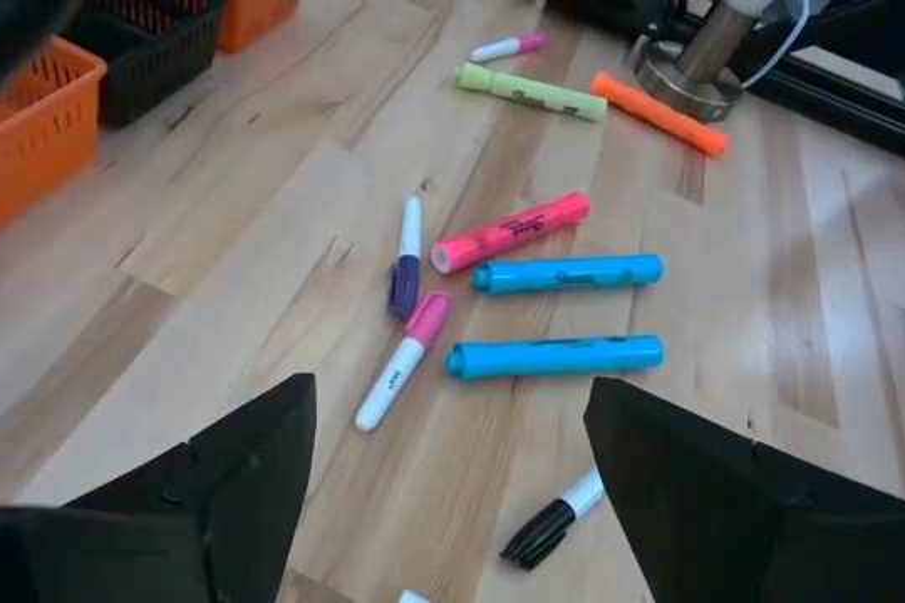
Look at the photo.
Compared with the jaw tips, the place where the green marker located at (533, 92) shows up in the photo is higher.
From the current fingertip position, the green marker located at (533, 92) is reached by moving 3 inches right, 3 inches up and 14 inches forward.
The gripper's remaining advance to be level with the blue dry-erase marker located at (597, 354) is 6 inches.
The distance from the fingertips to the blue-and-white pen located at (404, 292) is 7 inches.
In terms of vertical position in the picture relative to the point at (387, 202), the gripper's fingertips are further down.
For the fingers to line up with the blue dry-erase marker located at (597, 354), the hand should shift 3 inches right.
